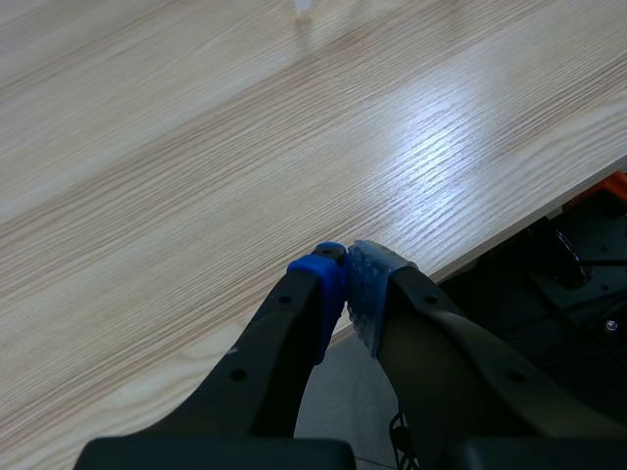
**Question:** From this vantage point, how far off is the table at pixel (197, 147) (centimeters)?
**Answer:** 27.9 cm

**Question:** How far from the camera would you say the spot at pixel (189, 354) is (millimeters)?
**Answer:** 206 mm

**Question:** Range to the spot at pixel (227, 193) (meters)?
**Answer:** 0.252 m

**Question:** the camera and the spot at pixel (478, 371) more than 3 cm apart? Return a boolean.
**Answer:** True

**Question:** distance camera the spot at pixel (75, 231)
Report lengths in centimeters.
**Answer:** 26.7 cm

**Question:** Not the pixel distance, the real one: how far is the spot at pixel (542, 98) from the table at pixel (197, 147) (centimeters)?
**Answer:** 22.9 cm

